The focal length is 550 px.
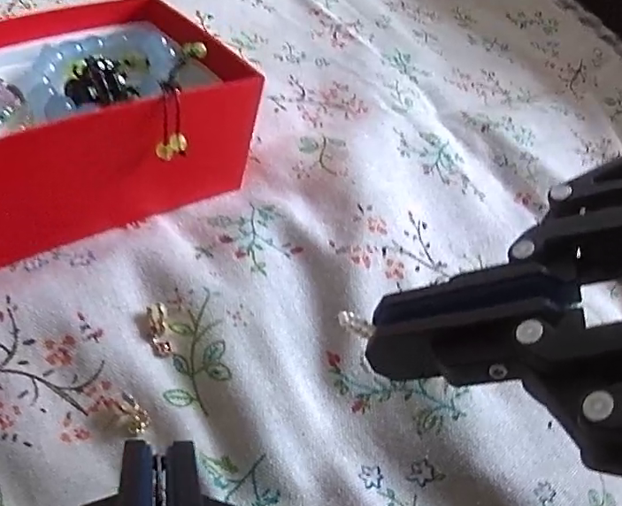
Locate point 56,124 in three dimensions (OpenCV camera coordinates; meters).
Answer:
(-0.076, -0.042, 0.152)

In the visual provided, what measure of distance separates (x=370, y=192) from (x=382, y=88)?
10.3 cm

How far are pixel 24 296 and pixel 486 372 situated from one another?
0.15m

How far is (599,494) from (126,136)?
0.22 m

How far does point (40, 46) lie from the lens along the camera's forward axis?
21.1 centimetres

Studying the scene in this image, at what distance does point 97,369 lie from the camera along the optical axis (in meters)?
0.16

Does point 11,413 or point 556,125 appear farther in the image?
point 556,125

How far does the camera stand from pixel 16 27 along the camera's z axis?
0.20m

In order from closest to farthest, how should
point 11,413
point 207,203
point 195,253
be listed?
point 11,413 → point 195,253 → point 207,203

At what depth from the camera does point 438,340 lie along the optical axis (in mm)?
141

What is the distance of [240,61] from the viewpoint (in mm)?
207

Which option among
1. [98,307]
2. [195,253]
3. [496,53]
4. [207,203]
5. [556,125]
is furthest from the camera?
[496,53]

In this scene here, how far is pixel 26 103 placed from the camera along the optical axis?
0.18m

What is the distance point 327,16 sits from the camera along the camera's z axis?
0.38 m

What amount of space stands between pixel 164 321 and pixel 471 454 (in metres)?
0.12

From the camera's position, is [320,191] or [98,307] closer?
[98,307]

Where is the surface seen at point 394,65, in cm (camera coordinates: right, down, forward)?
(6.2, -12.8, 35.8)

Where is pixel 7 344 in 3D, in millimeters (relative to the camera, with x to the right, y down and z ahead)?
(-96, 28, 153)

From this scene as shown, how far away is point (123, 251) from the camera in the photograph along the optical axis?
0.19 m

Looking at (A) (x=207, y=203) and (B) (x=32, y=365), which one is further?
(A) (x=207, y=203)

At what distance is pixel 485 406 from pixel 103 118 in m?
0.17

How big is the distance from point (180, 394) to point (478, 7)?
0.47 metres

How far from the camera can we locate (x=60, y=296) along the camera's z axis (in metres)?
0.17
